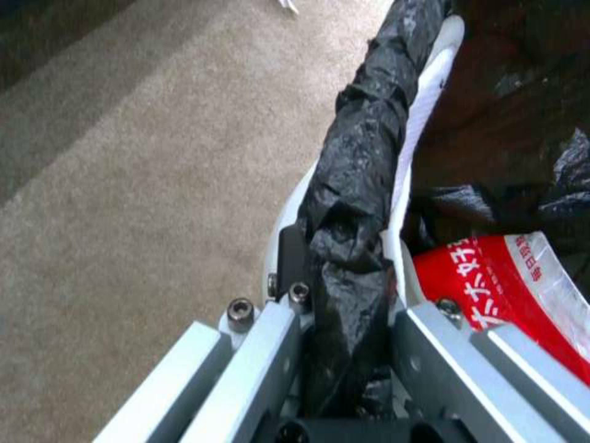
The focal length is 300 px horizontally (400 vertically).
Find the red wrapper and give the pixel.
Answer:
(510, 288)

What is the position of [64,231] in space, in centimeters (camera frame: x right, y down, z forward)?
(-32.1, 1.1, 41.7)

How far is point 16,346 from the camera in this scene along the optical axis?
0.357 metres

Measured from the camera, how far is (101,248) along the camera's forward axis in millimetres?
422

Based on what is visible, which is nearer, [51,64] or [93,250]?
[93,250]

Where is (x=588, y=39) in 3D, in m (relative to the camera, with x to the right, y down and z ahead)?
(0.156, -0.072, 0.158)

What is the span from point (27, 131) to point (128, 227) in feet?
0.637

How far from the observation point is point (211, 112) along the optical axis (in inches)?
22.07

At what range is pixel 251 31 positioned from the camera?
672 mm

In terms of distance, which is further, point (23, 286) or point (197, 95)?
point (197, 95)

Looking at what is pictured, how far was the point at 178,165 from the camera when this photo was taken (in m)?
0.503

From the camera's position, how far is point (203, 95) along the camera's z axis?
1.868 ft

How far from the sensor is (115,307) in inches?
15.77

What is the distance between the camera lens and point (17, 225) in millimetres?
404

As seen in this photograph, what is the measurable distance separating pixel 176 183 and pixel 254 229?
0.458 ft

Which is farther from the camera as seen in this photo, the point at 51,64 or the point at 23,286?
the point at 51,64

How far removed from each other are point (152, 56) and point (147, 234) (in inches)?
11.16

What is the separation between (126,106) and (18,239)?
218mm
